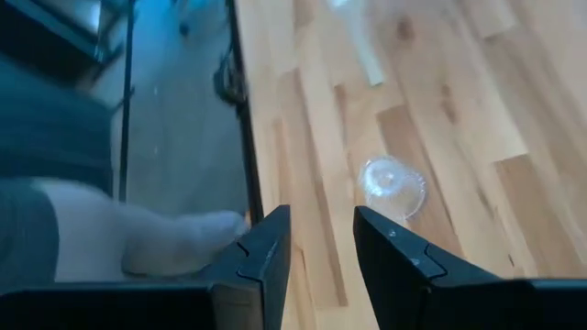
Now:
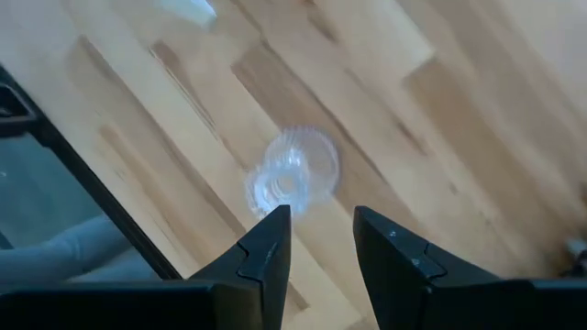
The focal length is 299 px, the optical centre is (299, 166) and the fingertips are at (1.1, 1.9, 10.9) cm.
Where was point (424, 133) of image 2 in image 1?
[499, 206]
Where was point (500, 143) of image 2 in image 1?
[565, 238]
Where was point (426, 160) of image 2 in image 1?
[493, 227]
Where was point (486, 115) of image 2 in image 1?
[558, 211]
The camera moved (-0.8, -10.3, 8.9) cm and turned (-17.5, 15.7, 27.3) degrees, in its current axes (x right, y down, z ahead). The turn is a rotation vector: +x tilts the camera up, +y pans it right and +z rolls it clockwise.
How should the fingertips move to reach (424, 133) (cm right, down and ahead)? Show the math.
In image 1: (499, 206)
Lens distortion: small
With the camera's turn undone = (499, 206) rotated by (17.5, -15.7, -27.3) degrees = (381, 47)
Shift in y = 47 − 133 = -86 px
Pixels from centre = 47 − 166 = -119 px
Depth = (focal length × move down − pixels from centre × move ahead) ÷ shift = (299 × (-10.3) − (-119) × 8.9) ÷ (-86) = (-3079.7 − (-1059.1)) ÷ (-86) = -2020.6 ÷ (-86) = 23.5 cm
Right of the camera = (x − centre x) × depth ÷ focal length = (424 − 299) × 23.5 ÷ 299 = 9.8 cm
Down from the camera = (y − centre y) × depth ÷ focal length = (133 − 166) × 23.5 ÷ 299 = -2.6 cm
Offset = (right, down, depth) − fingertips = (9.8, -2.6, 23.5) − (1.1, 1.9, 10.9) = (8.7, -4.5, 12.6) cm
Would the fingertips close on that exact spot? no
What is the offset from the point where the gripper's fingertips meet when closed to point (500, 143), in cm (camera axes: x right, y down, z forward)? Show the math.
In image 1: (565, 238)
Lens distortion: small
With the camera's turn undone = (565, 238) rotated by (17.5, -15.7, -27.3) degrees = (435, 50)
Shift in y = 50 − 143 = -93 px
Pixels from centre = 50 − 166 = -116 px
Depth = (focal length × move down − pixels from centre × move ahead) ÷ shift = (299 × (-10.3) − (-116) × 8.9) ÷ (-93) = (-3079.7 − (-1032.4)) ÷ (-93) = -2047.3 ÷ (-93) = 22.0 cm
Right of the camera ≈ 15.0 cm
Down from the camera ≈ -1.7 cm
Offset = (right, down, depth) − fingertips = (15.0, -1.7, 22.0) − (1.1, 1.9, 10.9) = (13.9, -3.6, 11.1) cm
Would the fingertips close on that exact spot? no
